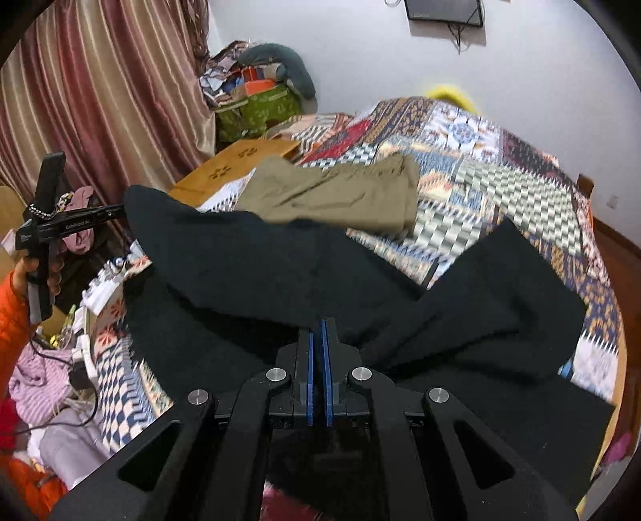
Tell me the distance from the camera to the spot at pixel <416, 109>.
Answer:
0.532 m
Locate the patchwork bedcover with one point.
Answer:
<501, 168>
